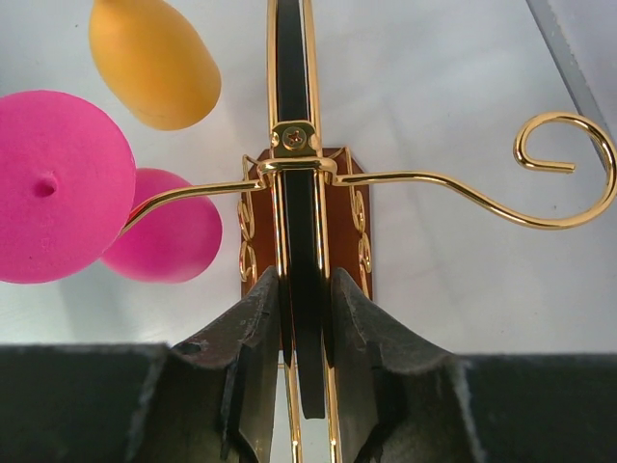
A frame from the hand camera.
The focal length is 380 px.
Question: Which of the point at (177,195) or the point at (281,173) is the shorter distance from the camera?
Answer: The point at (281,173)

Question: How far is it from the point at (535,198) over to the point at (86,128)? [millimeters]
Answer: 437 mm

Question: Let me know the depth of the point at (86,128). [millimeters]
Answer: 146 mm

